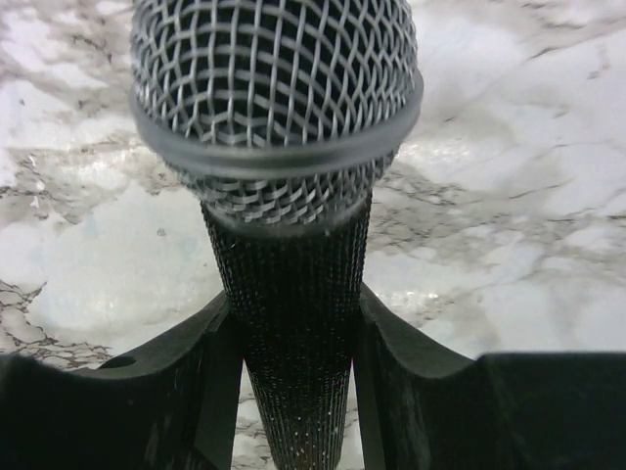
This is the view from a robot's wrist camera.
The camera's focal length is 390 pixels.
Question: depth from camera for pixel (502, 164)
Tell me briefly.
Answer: In camera coordinates, pixel (502, 164) has a depth of 193 mm.

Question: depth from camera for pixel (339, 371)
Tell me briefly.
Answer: In camera coordinates, pixel (339, 371) has a depth of 127 mm.

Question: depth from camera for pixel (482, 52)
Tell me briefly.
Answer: In camera coordinates, pixel (482, 52) has a depth of 180 mm.

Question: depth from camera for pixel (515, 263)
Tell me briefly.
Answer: In camera coordinates, pixel (515, 263) has a depth of 206 mm.

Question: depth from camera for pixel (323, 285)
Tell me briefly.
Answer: In camera coordinates, pixel (323, 285) has a depth of 92 mm.

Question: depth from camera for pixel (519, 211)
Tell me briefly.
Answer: In camera coordinates, pixel (519, 211) has a depth of 199 mm.

